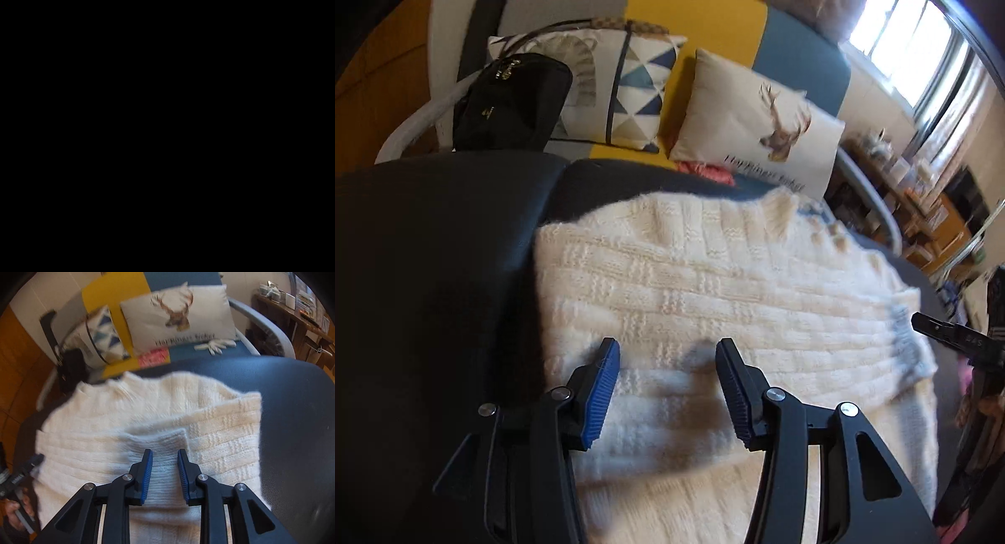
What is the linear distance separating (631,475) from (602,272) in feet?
0.33

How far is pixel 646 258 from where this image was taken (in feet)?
0.48

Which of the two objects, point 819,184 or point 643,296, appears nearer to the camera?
point 643,296

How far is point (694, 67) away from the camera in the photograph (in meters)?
0.51

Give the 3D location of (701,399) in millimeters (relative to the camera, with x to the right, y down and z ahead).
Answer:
(17, 56, 108)

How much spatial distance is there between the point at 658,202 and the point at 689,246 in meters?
0.04

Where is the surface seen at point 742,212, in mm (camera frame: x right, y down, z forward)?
(67, -58, 215)

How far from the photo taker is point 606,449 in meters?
0.09

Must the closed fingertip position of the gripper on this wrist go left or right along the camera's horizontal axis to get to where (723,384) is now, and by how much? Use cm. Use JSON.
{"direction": "right", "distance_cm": 2.5}

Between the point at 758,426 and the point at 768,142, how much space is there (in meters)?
0.69

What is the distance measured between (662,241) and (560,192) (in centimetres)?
11.6

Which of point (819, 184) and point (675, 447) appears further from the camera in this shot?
point (819, 184)

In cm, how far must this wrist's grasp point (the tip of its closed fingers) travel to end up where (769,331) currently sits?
6.3

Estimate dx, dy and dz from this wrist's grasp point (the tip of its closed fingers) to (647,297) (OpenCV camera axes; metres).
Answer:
(-0.009, -0.025, 0.001)

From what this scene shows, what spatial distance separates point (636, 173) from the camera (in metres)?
0.24

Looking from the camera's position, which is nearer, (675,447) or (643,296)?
(675,447)

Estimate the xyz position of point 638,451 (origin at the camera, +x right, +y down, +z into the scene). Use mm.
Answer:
(-12, 73, 89)

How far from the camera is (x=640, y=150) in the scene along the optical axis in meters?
0.61

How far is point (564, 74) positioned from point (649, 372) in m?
0.58

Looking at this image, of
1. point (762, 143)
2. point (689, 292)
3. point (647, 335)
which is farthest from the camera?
point (762, 143)

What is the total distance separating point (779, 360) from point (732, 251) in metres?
0.10

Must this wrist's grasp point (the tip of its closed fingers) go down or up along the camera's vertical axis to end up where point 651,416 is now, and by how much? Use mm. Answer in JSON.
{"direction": "down", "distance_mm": 25}

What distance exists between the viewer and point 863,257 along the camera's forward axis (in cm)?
27.4

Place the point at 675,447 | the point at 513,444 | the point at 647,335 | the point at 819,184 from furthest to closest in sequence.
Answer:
the point at 819,184
the point at 647,335
the point at 675,447
the point at 513,444

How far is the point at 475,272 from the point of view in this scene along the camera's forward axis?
0.482ft

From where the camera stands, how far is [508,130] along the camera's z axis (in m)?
0.39

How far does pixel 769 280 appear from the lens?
6.53 inches
